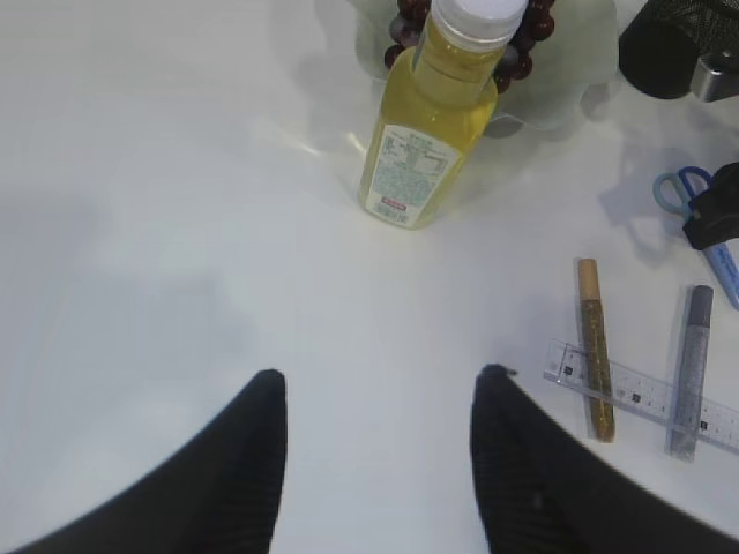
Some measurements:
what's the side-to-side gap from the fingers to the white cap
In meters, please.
0.043 m to the right

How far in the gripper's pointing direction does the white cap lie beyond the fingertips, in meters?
about 0.165 m

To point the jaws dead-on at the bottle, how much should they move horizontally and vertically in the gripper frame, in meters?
0.032 m to the right / 0.045 m up

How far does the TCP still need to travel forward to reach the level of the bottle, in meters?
about 0.200 m

